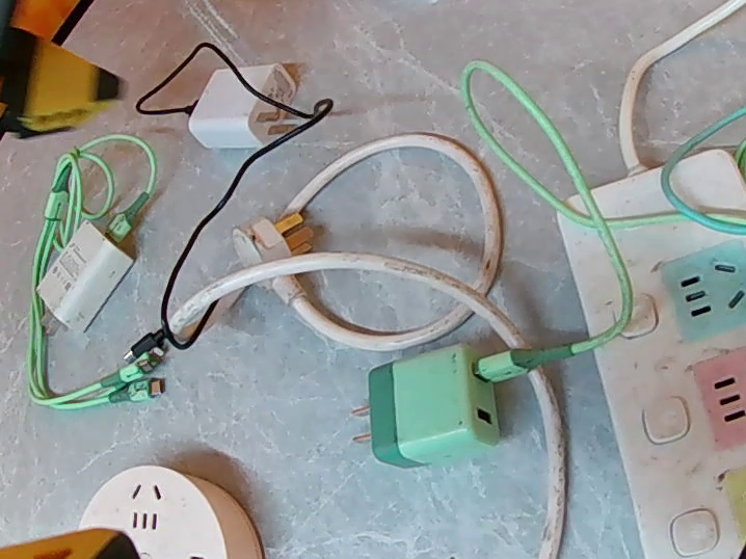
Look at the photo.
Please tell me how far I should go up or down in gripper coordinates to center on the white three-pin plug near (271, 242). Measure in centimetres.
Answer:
9.1 cm down
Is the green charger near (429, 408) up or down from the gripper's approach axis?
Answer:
down
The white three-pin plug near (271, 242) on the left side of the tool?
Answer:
yes
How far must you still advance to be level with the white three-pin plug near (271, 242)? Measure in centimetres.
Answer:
24.6 cm
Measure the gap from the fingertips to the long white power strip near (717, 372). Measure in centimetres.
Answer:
16.8 cm
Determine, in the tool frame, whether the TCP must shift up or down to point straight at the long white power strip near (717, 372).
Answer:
down
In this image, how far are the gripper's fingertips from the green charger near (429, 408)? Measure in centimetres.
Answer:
17.2 cm
